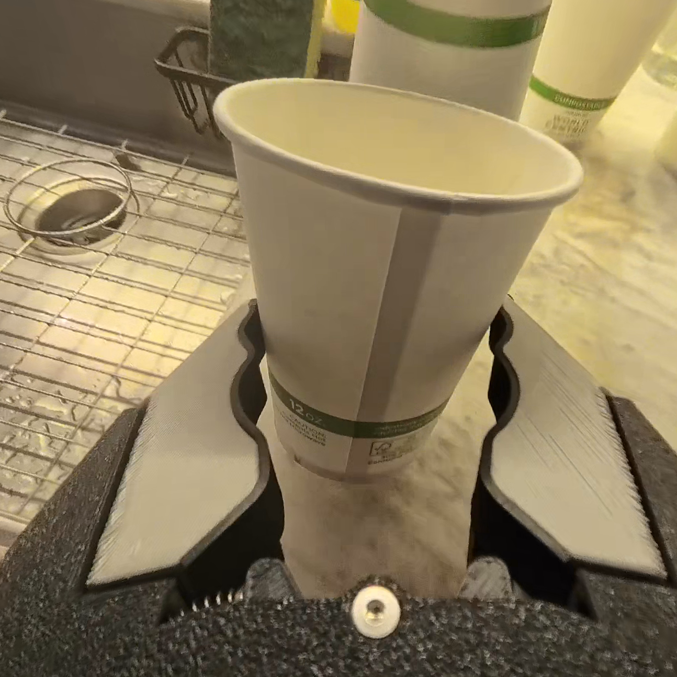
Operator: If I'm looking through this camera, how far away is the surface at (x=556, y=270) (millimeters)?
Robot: 233
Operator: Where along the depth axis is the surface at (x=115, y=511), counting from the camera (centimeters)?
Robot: 7.2
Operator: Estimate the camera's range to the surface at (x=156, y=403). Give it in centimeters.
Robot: 9.4
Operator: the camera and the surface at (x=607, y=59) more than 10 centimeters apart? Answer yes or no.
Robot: yes
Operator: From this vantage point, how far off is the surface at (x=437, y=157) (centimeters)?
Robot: 12.5
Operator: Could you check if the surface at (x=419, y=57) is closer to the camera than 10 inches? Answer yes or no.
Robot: yes
